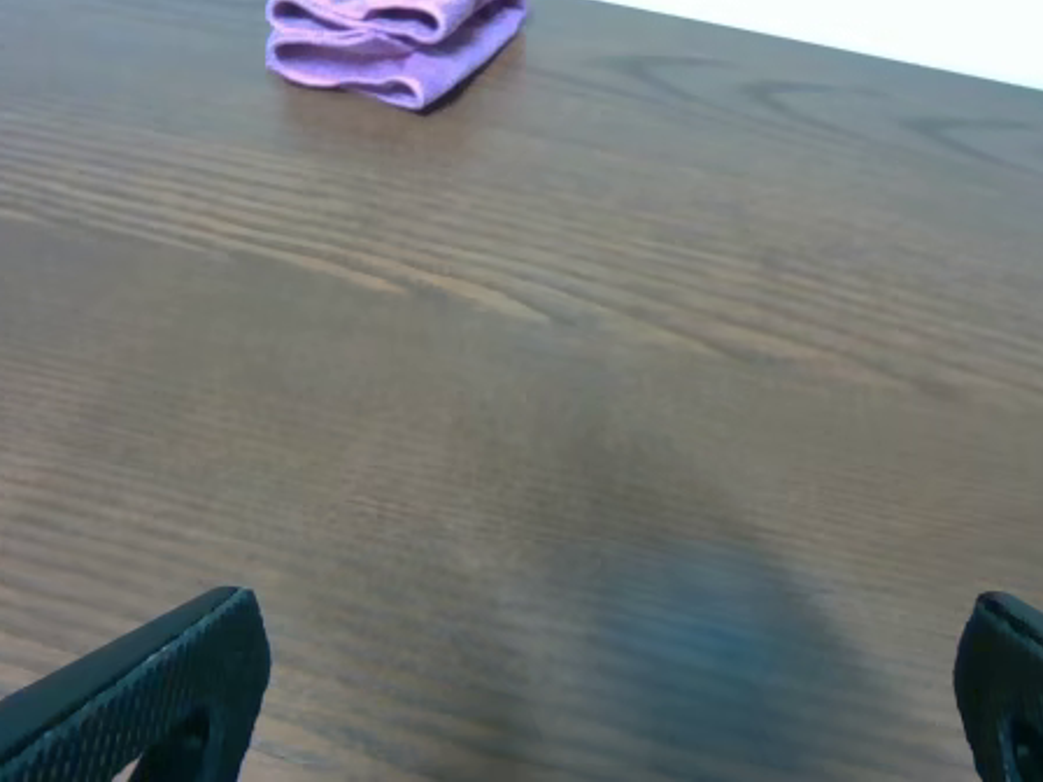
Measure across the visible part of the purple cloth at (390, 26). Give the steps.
Actual size ≈ 15.1 cm
Edge pixels: (273, 26), (518, 26)
Size in pixels = 518 - 273 = 245 px
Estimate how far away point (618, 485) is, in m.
0.271
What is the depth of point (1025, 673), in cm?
8.1
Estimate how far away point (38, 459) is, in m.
0.245
